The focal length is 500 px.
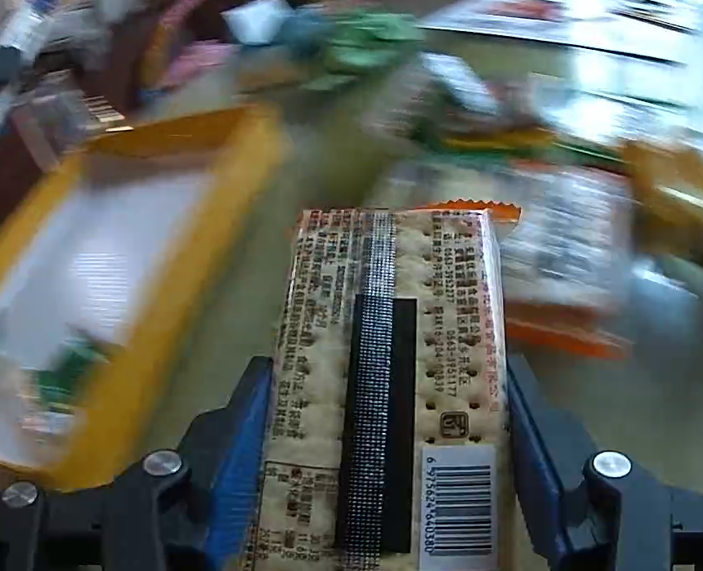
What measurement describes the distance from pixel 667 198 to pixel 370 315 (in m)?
0.187

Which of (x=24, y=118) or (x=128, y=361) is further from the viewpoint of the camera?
(x=24, y=118)

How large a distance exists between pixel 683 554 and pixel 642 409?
160 millimetres

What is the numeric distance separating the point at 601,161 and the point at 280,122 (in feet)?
0.965

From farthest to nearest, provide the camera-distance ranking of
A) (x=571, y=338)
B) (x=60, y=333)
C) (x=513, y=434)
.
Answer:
(x=60, y=333) > (x=571, y=338) > (x=513, y=434)

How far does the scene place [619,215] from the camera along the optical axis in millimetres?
226

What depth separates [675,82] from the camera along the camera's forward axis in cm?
34.6

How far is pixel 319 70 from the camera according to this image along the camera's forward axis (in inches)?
18.80

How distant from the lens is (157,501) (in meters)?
0.072

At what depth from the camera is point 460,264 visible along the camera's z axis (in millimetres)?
124

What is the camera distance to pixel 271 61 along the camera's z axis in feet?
1.611

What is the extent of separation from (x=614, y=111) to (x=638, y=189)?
94 mm

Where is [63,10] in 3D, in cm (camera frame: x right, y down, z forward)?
(-83.4, -74.9, 109.5)

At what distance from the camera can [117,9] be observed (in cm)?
114.2

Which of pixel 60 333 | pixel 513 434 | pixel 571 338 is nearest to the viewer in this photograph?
pixel 513 434

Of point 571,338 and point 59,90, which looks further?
point 59,90

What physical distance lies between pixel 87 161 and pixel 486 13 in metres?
0.488

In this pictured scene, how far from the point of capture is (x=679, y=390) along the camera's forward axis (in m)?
0.199

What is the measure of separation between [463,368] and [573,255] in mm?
137

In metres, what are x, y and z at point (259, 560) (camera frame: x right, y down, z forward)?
(-0.019, 0.056, 0.090)

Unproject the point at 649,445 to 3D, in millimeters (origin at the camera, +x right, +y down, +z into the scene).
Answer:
(130, 74, 188)

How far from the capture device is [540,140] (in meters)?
0.292
